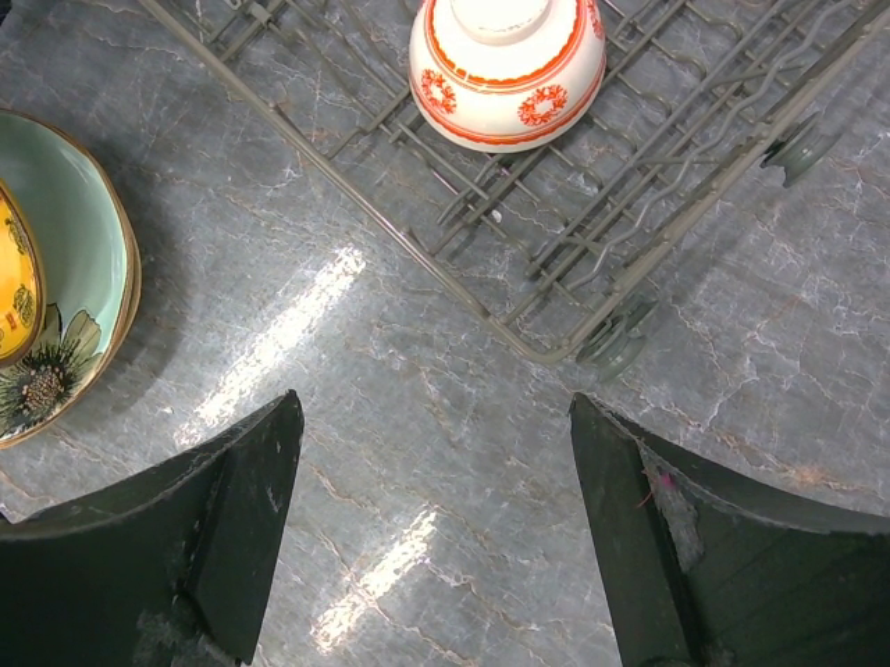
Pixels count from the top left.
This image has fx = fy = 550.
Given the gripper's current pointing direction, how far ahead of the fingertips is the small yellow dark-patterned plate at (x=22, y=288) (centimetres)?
Approximately 12.6 cm.
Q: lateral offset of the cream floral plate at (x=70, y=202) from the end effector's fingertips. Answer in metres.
Left: 0.217 m.
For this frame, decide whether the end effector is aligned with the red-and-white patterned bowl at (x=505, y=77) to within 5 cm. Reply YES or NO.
YES.
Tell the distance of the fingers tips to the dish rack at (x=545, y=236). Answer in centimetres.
Approximately 20.1 cm.
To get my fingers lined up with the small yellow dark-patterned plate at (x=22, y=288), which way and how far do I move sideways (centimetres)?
Left: 22.1 cm.
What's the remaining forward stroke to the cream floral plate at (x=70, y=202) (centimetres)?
Approximately 18.7 cm.
